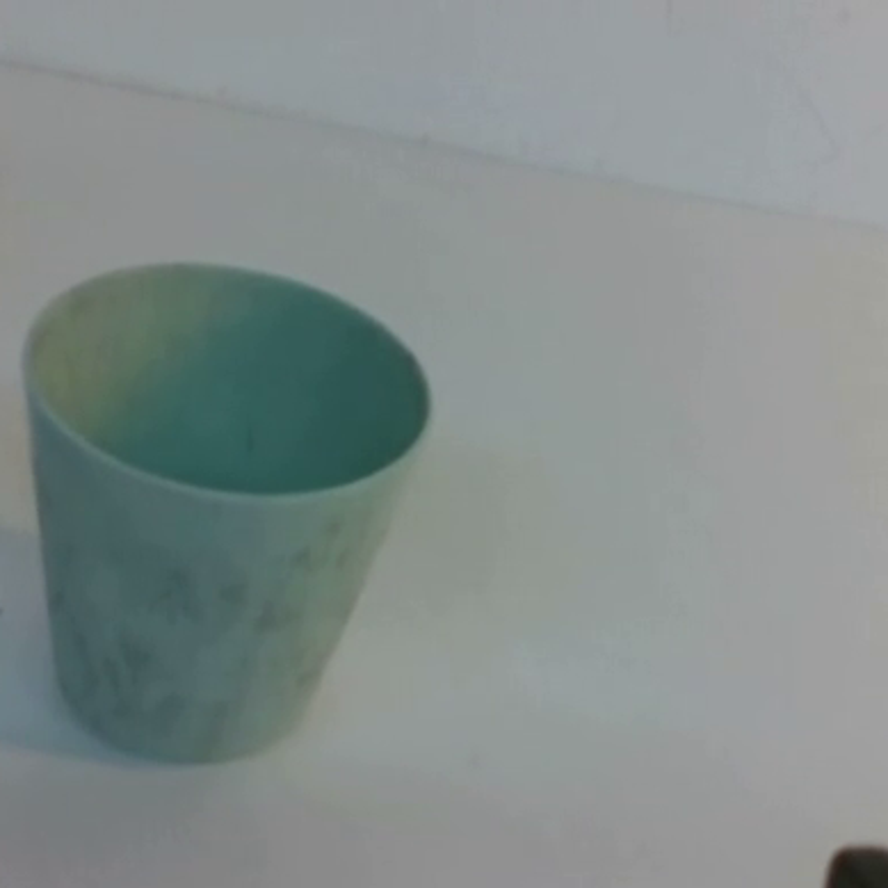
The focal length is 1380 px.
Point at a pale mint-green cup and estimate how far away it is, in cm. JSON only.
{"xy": [231, 421], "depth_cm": 29.5}
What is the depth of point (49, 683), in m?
0.301
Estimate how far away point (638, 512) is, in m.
0.391
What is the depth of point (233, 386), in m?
0.292
